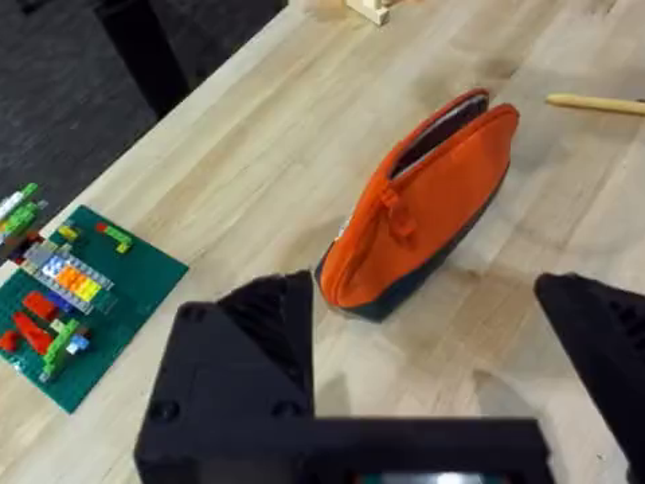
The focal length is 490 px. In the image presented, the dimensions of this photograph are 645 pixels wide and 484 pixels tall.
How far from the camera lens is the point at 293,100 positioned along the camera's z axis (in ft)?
1.881

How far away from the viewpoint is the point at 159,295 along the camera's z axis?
46.2 centimetres

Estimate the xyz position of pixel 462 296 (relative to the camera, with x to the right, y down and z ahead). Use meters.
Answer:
(0.121, 0.047, 0.424)

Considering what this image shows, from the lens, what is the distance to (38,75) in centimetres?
213.3

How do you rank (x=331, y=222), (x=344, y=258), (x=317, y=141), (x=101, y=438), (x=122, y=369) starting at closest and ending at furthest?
(x=344, y=258)
(x=101, y=438)
(x=122, y=369)
(x=331, y=222)
(x=317, y=141)

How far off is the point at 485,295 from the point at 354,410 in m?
0.149

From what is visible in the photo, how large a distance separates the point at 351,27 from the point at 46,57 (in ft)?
6.926

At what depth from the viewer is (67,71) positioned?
6.973ft

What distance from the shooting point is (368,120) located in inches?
21.31

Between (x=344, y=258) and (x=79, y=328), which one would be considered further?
(x=79, y=328)

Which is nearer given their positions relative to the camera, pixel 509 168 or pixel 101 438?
pixel 101 438

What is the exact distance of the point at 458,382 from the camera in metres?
0.388

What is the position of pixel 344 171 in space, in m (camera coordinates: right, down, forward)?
(0.023, -0.073, 0.510)

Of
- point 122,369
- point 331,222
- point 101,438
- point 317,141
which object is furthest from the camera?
point 317,141

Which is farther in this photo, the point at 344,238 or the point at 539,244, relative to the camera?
the point at 539,244

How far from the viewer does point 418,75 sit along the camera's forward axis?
1.856 feet

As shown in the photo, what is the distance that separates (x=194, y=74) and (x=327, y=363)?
182.3cm

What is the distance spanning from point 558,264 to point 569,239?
1.08 inches

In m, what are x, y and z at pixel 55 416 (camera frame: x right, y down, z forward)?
(-0.231, 0.151, 0.417)

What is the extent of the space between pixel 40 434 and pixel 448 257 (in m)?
0.386

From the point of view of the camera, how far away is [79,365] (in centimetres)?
43.5

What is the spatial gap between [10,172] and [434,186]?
1.941 metres

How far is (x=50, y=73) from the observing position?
7.001 ft
